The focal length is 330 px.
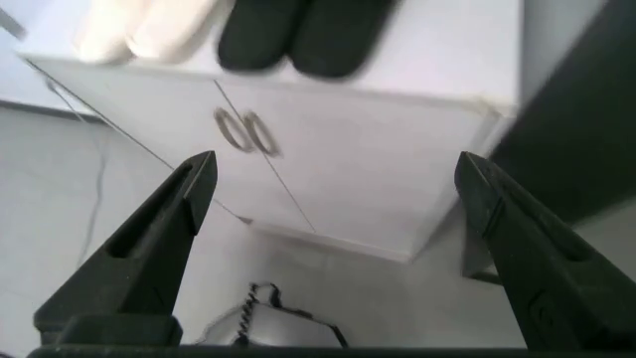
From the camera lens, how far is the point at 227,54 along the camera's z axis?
1.274 ft

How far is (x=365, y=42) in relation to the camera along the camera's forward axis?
0.37m

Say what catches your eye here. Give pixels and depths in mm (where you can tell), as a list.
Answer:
- black slippers (297,29): 399 mm
- handles (252,137)

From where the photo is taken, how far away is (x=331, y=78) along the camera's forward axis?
1.200 ft

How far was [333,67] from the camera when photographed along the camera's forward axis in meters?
0.37

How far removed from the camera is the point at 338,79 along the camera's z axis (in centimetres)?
36.6
